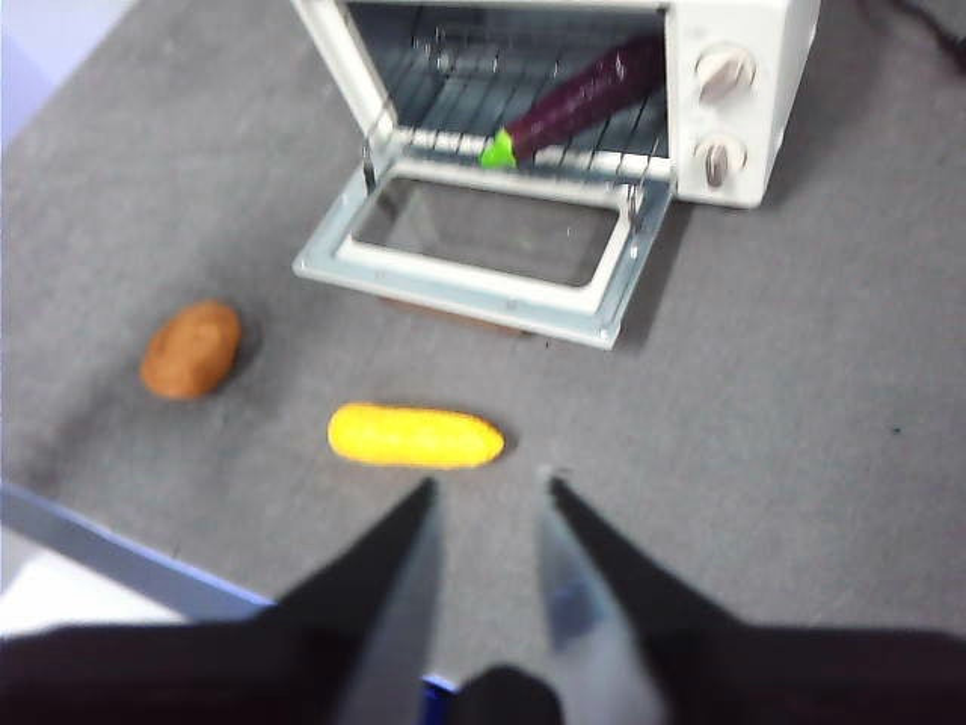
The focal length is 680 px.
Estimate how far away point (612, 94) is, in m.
0.505
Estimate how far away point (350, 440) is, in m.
0.501
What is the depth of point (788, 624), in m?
0.412
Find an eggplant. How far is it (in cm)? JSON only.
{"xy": [625, 74], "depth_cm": 49.8}
